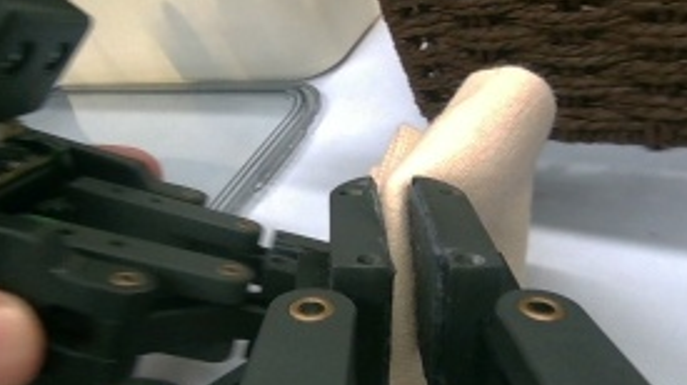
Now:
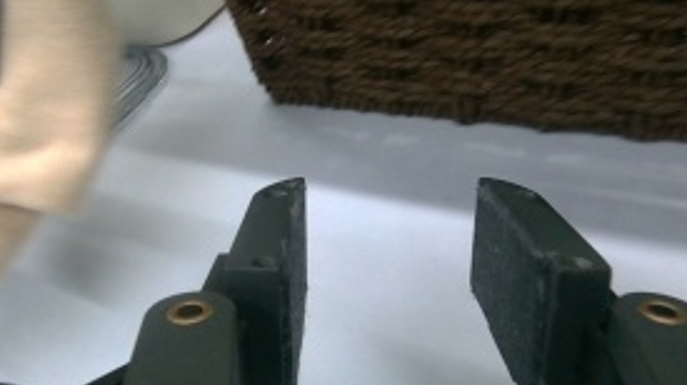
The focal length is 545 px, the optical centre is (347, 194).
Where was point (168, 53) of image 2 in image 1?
[319, 86]
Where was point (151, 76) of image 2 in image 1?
[307, 111]
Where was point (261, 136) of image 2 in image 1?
hidden
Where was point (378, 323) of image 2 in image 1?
hidden
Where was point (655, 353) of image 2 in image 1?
on the gripper
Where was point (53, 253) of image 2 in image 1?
hidden
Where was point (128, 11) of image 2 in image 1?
[280, 49]
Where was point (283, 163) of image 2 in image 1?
hidden
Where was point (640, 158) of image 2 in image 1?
out of view
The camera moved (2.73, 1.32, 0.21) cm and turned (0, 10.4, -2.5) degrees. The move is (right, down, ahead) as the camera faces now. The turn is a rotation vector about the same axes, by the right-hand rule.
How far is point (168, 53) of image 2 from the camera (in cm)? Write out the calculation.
Match in image 1: (319, 86)
Lens distortion: small
Corrected for the turn = (319, 86) rotated by (0, -10.4, 2.5) degrees = (223, 80)
Shift in x = 223 - 168 = 55 px
Pixels from centre = 223 - 347 = -124 px
Depth = (focal length * move right - pixels from centre * move ahead) / shift = (545 * 2.73 - (-124) * 0.21) / 55 = (1487.85 - (-26.04)) / 55 = 1513.89 / 55 = 27.5 cm
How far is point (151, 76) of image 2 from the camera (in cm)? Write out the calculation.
Match in image 1: (307, 111)
Lens distortion: small
Corrected for the turn = (307, 111) rotated by (0, -10.4, 2.5) degrees = (209, 105)
Shift in x = 209 - 151 = 58 px
Pixels from centre = 209 - 347 = -138 px
Depth = (focal length * move right - pixels from centre * move ahead) / shift = (545 * 2.73 - (-138) * 0.21) / 58 = (1487.85 - (-28.98)) / 58 = 1516.83 / 58 = 26.2 cm
